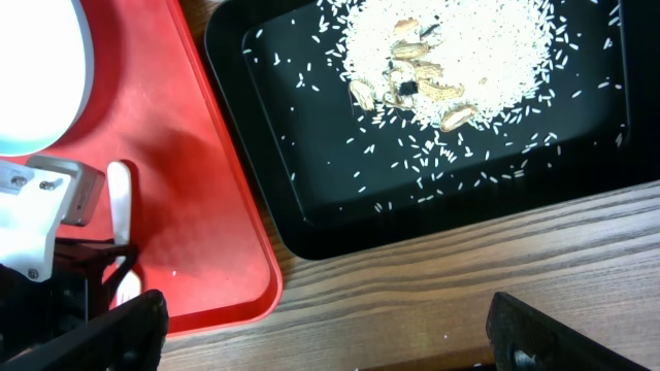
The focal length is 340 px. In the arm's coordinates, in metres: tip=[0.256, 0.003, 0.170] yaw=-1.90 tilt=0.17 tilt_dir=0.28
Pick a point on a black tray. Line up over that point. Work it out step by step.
Black tray: at (331, 225)
Where the gripper would land: (349, 165)
Offset right in the picture ≈ -0.014 m
Offset up in the picture ≈ -0.051 m
Picture right, in the arm's axes = (cos(yaw), sin(yaw)) = (cos(-1.90), sin(-1.90)) = (-0.323, -0.946)
Picture up, in the arm's axes = (-sin(yaw), cos(yaw)) = (0.946, -0.323)
Move = offset right * picture right + offset up * picture up = -0.014 * (-0.323, -0.946) + (-0.051) * (0.946, -0.323) = (-0.044, 0.030) m
Target = tip + move = (0.256, 0.003) + (-0.044, 0.030) = (0.212, 0.033) m
Distance to move = sqrt((-0.044)^2 + 0.030^2) = 0.053 m
Lined up before moving (within 0.02 m)? 0.053 >= 0.02, so no
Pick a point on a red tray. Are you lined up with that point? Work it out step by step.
Red tray: at (150, 124)
Where the gripper would land: (349, 165)
Offset right in the picture ≈ -0.165 m
Offset up in the picture ≈ 0.029 m
Picture right, in the arm's axes = (cos(yaw), sin(yaw)) = (cos(-1.90), sin(-1.90)) = (-0.323, -0.946)
Picture up, in the arm's axes = (-sin(yaw), cos(yaw)) = (0.946, -0.323)
Move = offset right * picture right + offset up * picture up = -0.165 * (-0.323, -0.946) + 0.029 * (0.946, -0.323) = (0.081, 0.147) m
Target = tip + move = (0.256, 0.003) + (0.081, 0.147) = (0.337, 0.150) m
Distance to move = sqrt(0.081^2 + 0.147^2) = 0.168 m
Lined up (within 0.02 m)? 0.168 >= 0.02, so no
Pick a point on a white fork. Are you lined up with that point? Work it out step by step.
White fork: at (120, 220)
Where the gripper would land: (349, 165)
Offset right in the picture ≈ -0.204 m
Offset up in the picture ≈ -0.056 m
Picture right, in the arm's axes = (cos(yaw), sin(yaw)) = (cos(-1.90), sin(-1.90)) = (-0.323, -0.946)
Picture up, in the arm's axes = (-sin(yaw), cos(yaw)) = (0.946, -0.323)
Move = offset right * picture right + offset up * picture up = -0.204 * (-0.323, -0.946) + (-0.056) * (0.946, -0.323) = (0.013, 0.211) m
Target = tip + move = (0.256, 0.003) + (0.013, 0.211) = (0.269, 0.214) m
Distance to move = sqrt(0.013^2 + 0.211^2) = 0.211 m
Lined up (within 0.02 m)? 0.211 >= 0.02, so no
